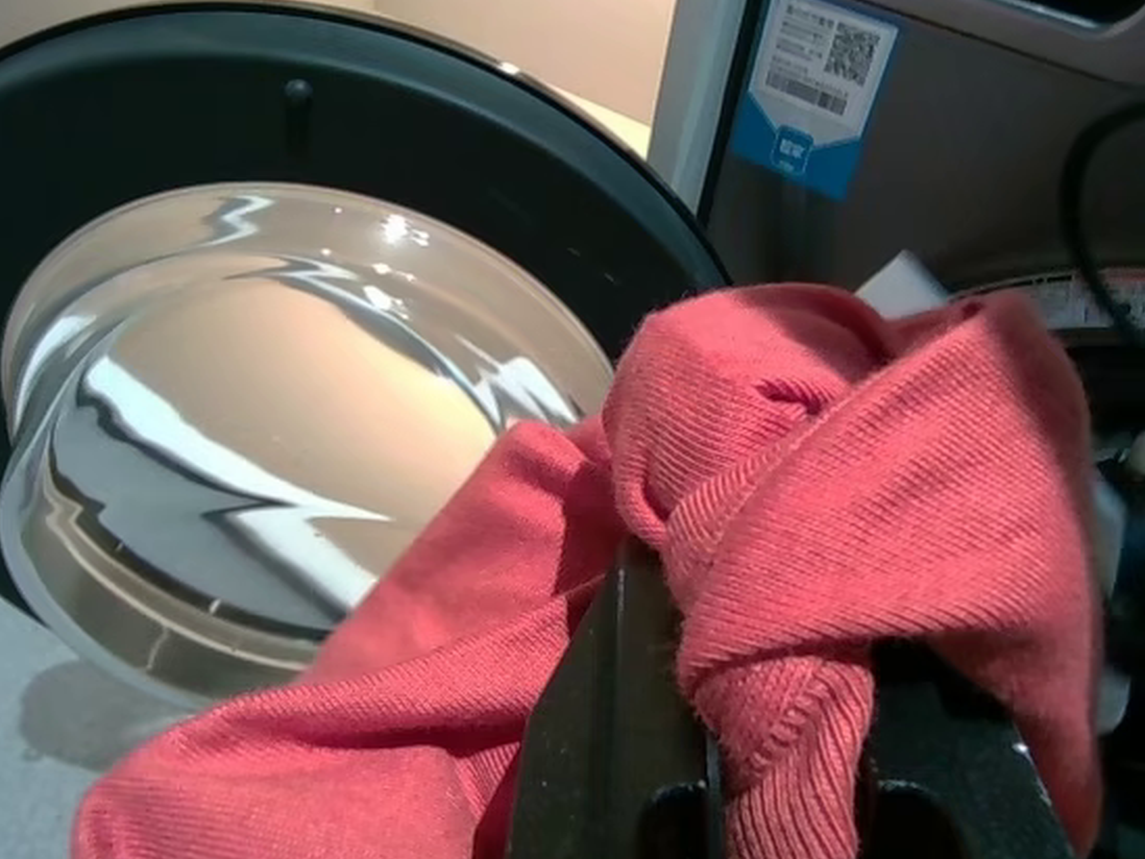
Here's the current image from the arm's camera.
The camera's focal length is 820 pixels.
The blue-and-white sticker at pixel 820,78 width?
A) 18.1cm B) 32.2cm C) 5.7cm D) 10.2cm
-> C
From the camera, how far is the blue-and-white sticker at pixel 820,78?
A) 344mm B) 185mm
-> A
